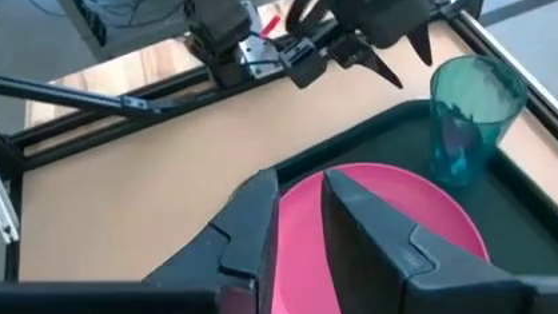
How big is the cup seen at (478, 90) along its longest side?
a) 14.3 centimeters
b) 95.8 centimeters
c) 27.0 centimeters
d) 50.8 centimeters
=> a) 14.3 centimeters
